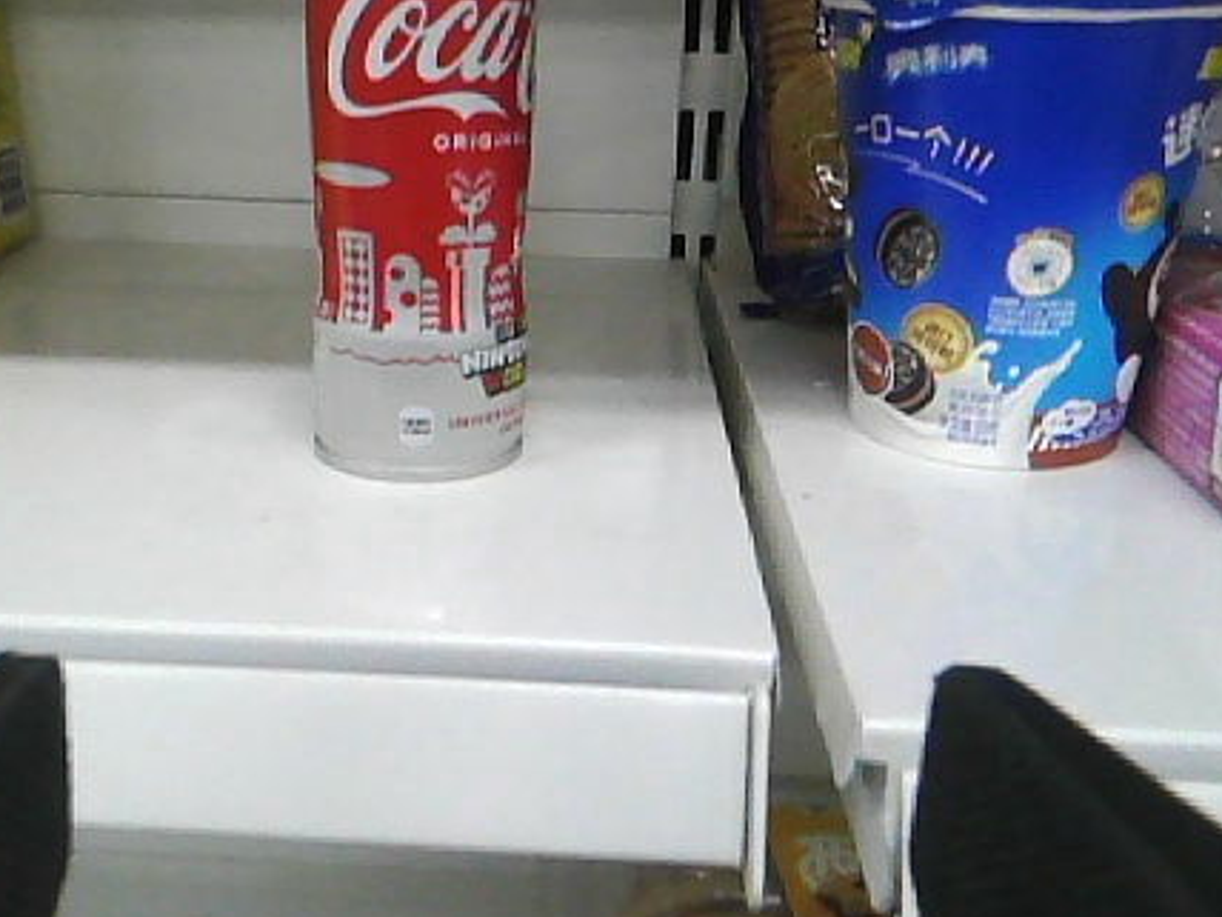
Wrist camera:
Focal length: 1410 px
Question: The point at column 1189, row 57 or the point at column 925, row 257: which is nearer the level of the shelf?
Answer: The point at column 925, row 257.

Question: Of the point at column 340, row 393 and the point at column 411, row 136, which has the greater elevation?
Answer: The point at column 411, row 136.

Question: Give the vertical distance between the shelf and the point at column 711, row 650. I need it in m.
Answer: 0.000 metres.

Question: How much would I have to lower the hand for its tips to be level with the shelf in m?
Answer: 0.053 metres.

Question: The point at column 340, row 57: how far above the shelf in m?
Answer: 0.095 metres.

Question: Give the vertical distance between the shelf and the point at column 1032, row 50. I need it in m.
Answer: 0.098 metres.

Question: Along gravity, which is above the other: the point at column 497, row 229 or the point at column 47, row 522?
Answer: The point at column 497, row 229.

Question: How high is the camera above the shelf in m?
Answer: 0.119 metres.

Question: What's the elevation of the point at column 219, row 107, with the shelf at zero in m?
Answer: 0.055 metres.

